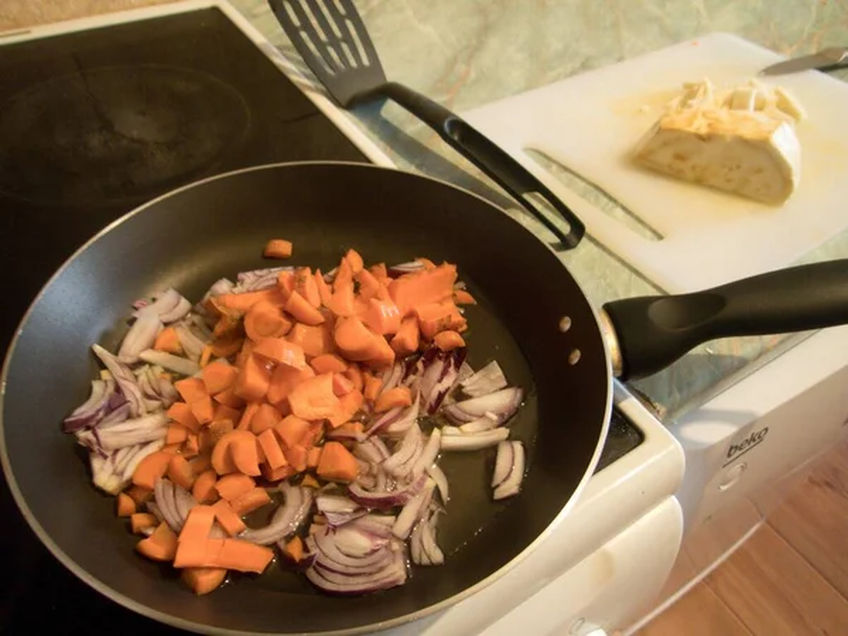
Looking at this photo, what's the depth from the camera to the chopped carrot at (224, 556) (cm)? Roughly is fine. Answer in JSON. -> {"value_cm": 40}
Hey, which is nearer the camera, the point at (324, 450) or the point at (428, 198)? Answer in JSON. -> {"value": "point at (324, 450)"}
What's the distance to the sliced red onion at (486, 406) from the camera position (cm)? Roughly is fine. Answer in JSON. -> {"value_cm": 45}
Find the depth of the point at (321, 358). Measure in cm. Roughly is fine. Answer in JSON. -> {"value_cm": 45}
